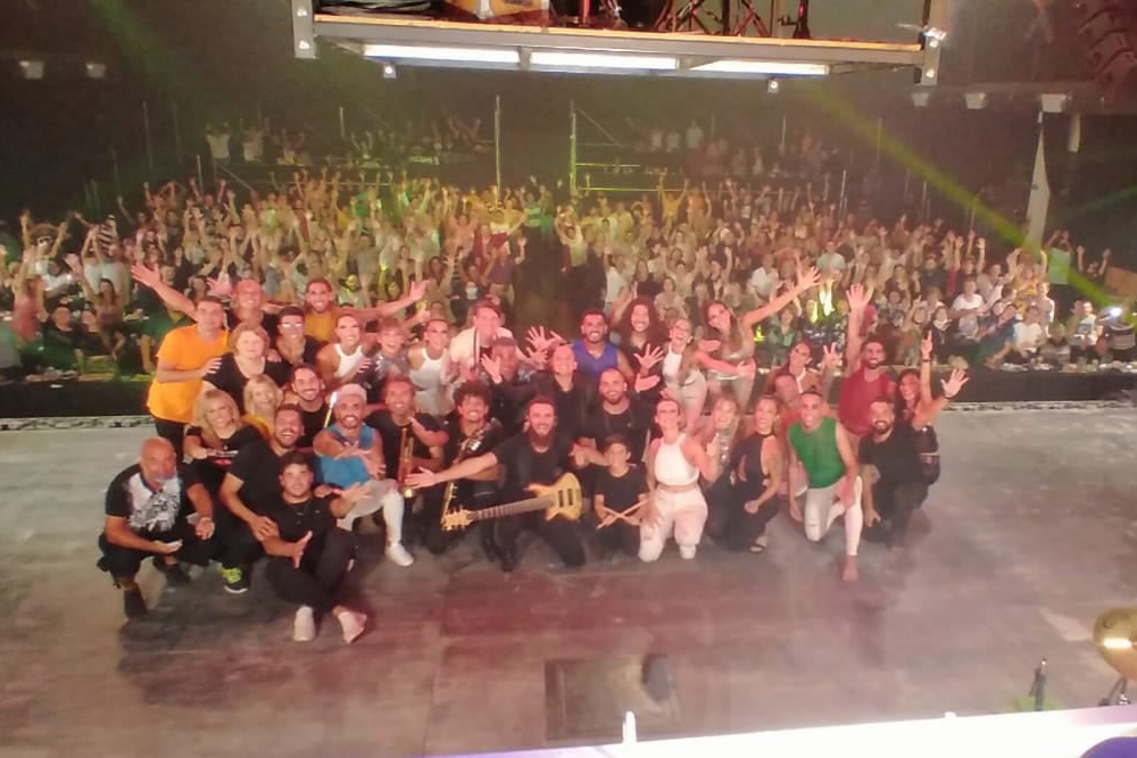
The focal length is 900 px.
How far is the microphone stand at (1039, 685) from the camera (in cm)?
350.0
